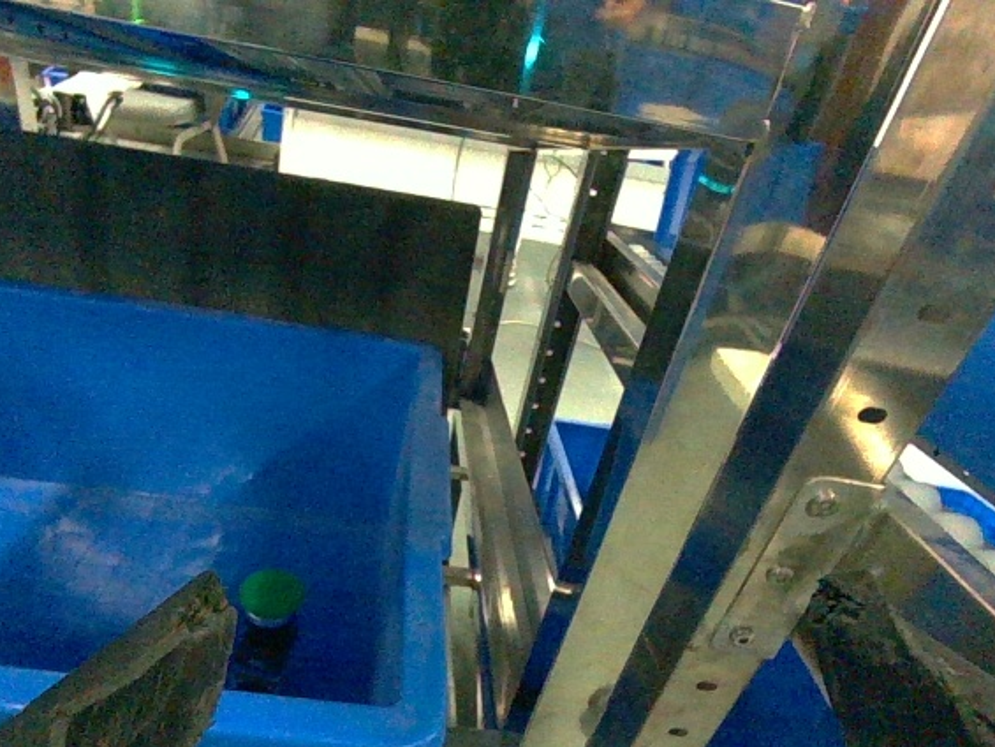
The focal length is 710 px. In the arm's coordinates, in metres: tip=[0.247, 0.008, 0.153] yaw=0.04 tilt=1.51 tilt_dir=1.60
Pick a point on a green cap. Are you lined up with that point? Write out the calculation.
Green cap: pixel (272, 594)
Going straight down, the gripper lands: below the image
Offset right in the image ≈ -0.087 m
Offset up in the image ≈ 0.217 m
Image right, in the arm's axes = (cos(yaw), sin(yaw)) = (cos(0.04), sin(0.04)) = (0.999, 0.040)
Image up, in the arm's axes = (-sin(yaw), cos(yaw)) = (-0.040, 0.999)
Move = offset right * image right + offset up * image up = -0.087 * (0.999, 0.040) + 0.217 * (-0.040, 0.999) = (-0.096, 0.213) m
Target = tip + move = (0.247, 0.008) + (-0.096, 0.213) = (0.151, 0.221) m
Distance to move = sqrt((-0.096)^2 + 0.213^2) = 0.234 m
Lined up (within 0.02 m)? 0.234 >= 0.02, so no
